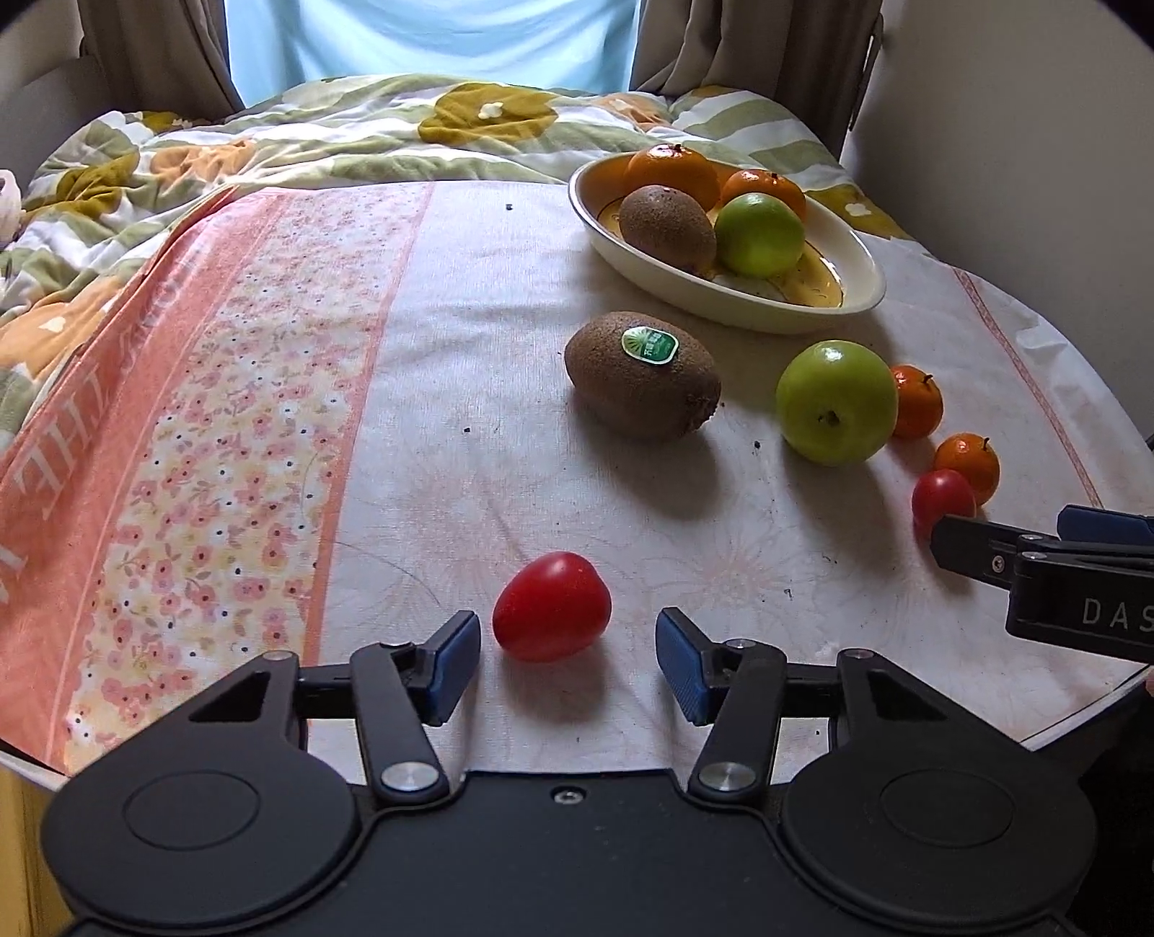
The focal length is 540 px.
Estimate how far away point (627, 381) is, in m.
0.193
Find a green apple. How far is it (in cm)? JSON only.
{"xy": [835, 391], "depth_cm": 18.9}
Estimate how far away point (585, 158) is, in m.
0.728
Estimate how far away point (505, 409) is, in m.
0.219
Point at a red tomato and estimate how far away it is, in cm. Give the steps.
Position in the image: (555, 606)
Edges: (499, 643), (599, 578)
Size in pixels = sqrt((599 - 499)^2 + (643 - 578)^2) = 119 px
Physical size ≈ 3.5 cm
Distance from the camera = focal length * physical size / size in pixels = 540 * 3.5 / 119 = 15.9 cm
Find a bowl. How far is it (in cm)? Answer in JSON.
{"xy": [835, 249], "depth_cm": 30.8}
